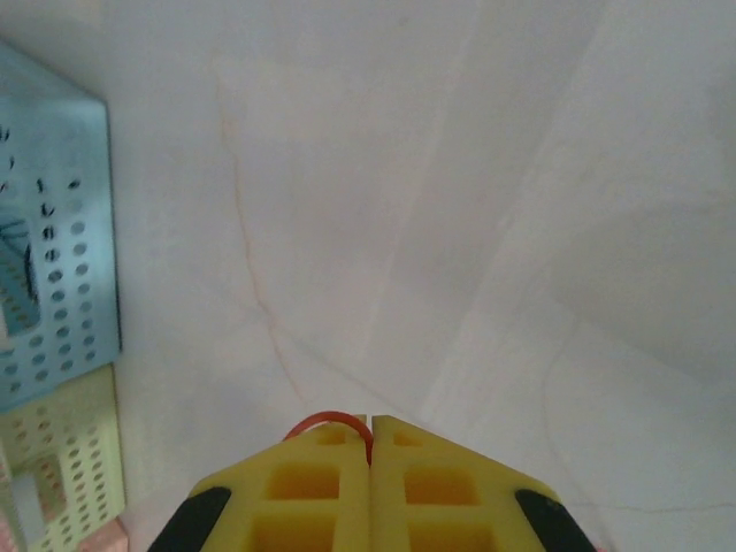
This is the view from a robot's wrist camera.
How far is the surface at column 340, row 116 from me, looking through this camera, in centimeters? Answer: 14.8
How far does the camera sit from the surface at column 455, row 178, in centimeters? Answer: 12.8
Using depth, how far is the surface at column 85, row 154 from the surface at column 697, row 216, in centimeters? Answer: 28.6
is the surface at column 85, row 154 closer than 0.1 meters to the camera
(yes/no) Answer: No.
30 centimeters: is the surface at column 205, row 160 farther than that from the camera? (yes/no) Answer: No.
